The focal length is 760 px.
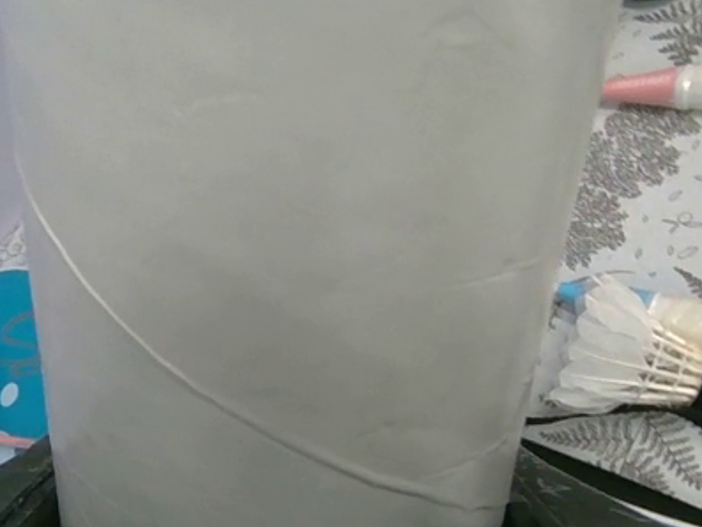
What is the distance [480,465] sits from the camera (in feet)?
0.259

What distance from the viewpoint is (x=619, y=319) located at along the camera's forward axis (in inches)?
13.65

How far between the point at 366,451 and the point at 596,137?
430 millimetres

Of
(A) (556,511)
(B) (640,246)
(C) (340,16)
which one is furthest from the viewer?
(B) (640,246)

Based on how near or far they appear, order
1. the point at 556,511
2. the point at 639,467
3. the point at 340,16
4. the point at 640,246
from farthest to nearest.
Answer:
the point at 640,246 > the point at 639,467 > the point at 556,511 > the point at 340,16

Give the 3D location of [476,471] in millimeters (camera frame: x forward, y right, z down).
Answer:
(78, 13, 22)

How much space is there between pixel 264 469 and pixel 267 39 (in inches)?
1.45

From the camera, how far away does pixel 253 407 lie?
0.216 feet

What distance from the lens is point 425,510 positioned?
75 millimetres

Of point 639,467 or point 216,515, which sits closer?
point 216,515

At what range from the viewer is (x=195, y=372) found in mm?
65

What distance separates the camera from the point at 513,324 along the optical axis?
72 millimetres

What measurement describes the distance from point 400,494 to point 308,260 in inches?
1.02

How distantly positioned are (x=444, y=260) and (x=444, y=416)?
0.053 ft

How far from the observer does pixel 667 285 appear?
1.316 feet

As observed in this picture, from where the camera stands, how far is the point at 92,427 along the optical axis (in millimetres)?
72

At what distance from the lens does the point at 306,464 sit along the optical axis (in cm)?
6.8

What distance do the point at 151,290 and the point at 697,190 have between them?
1.348 ft

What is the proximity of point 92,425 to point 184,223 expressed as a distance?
0.084ft

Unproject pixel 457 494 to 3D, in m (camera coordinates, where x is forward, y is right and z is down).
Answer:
(0.078, 0.011, 0.024)

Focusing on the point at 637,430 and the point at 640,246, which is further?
the point at 640,246

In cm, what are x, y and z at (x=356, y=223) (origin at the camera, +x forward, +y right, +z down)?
(6.1, 0.0, -0.3)

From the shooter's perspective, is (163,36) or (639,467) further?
(639,467)
